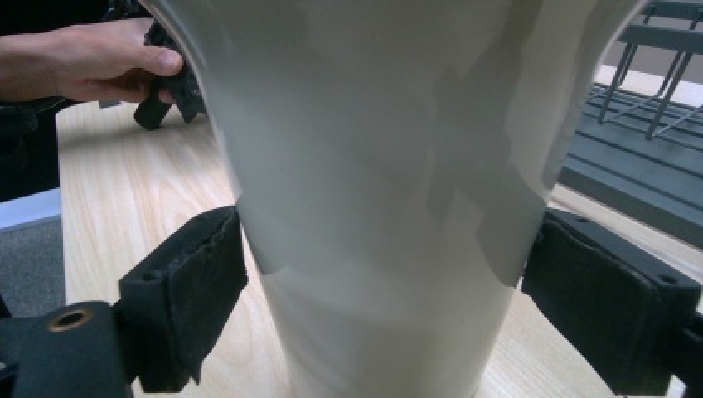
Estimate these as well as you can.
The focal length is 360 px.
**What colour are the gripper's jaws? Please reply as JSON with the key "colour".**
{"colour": "black"}

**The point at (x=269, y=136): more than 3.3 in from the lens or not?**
No

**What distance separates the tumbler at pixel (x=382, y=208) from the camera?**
About 2.1 in

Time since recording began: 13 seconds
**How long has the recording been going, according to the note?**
13 seconds

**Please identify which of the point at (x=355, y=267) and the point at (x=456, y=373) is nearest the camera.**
The point at (x=355, y=267)

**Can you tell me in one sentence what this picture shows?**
A gripper with two black jaws holds a glossy, pale, tapered cup-like object above a light wood-grain table, with a person's hand on a dark device at the left and a dark rack at the right.

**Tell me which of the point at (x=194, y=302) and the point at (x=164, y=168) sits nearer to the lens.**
The point at (x=194, y=302)

